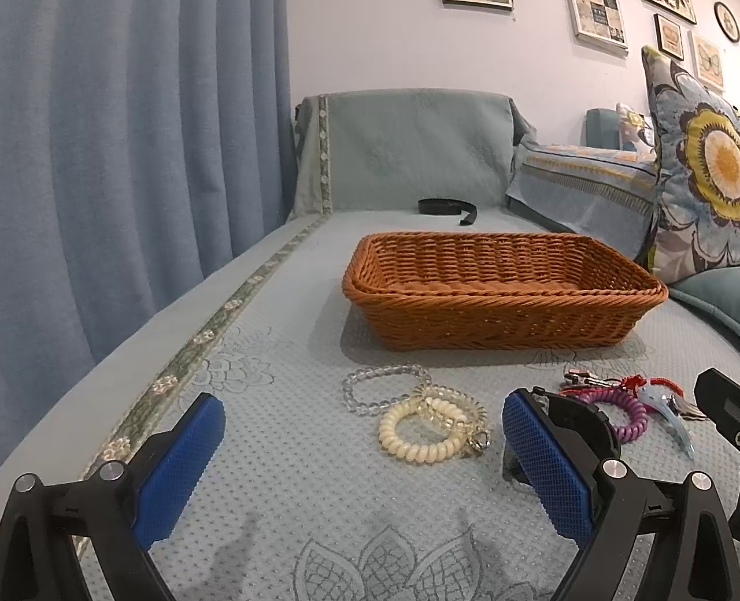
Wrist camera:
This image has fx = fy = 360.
The spot at pixel x=330, y=491 has a depth from the camera of 17.0cm.
From the spot at pixel x=614, y=269 to the spot at pixel x=524, y=551 it is 30.8cm.
Looking through the camera, the spot at pixel x=650, y=175 is about 47.0cm away.
A straight line from the spot at pixel x=201, y=174 to the spot at pixel x=269, y=370 would be 60.4cm long.
